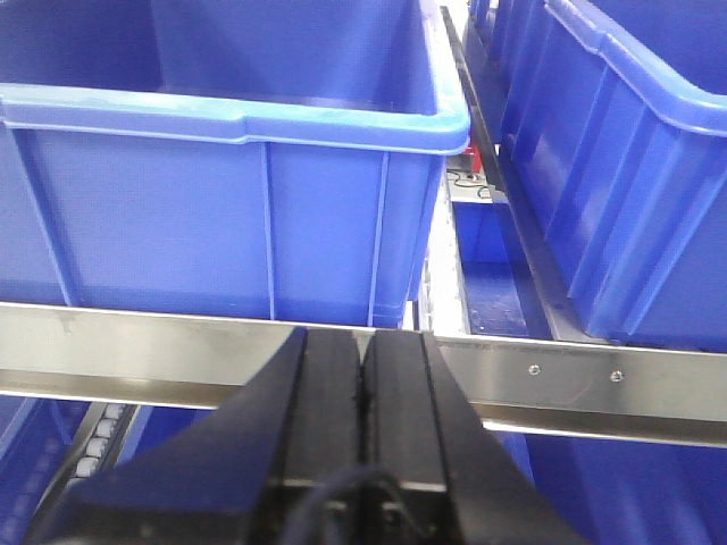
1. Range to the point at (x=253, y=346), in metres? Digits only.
0.378
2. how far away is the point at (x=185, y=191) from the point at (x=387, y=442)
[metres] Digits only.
0.256
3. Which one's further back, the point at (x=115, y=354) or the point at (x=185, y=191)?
point at (x=115, y=354)
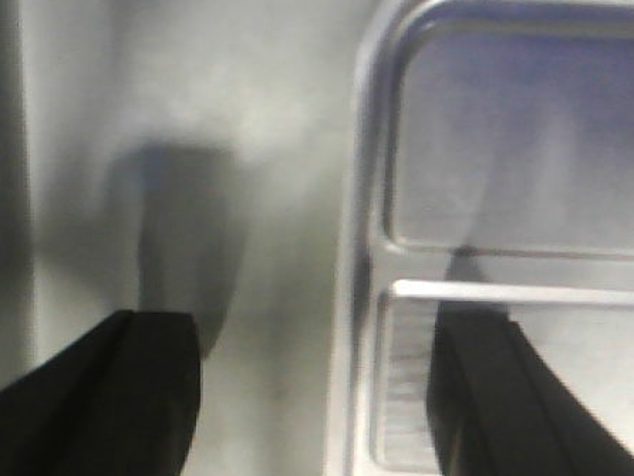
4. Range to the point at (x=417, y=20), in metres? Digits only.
0.109
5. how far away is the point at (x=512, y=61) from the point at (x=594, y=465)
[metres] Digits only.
0.061
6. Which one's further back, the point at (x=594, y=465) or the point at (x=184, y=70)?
point at (x=184, y=70)
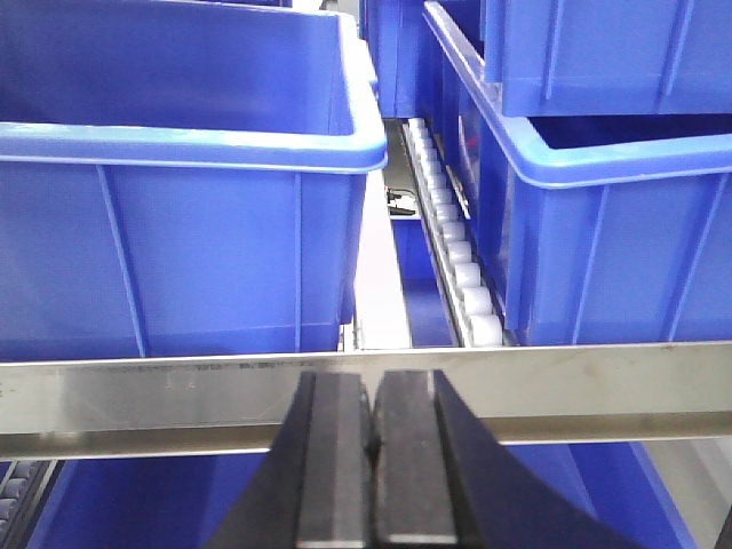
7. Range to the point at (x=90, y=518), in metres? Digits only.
0.769
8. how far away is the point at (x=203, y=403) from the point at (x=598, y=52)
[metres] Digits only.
0.341
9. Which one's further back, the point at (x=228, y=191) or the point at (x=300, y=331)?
point at (x=300, y=331)
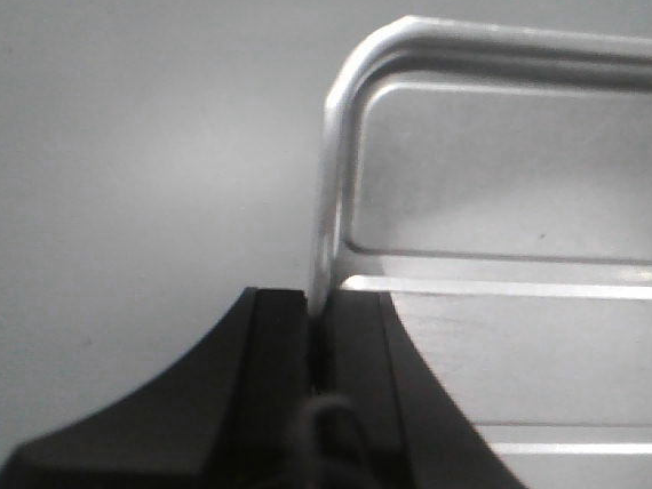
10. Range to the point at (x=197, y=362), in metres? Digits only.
0.088
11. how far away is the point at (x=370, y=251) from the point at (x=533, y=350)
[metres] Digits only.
0.056
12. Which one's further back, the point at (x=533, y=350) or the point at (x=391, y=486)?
point at (x=533, y=350)
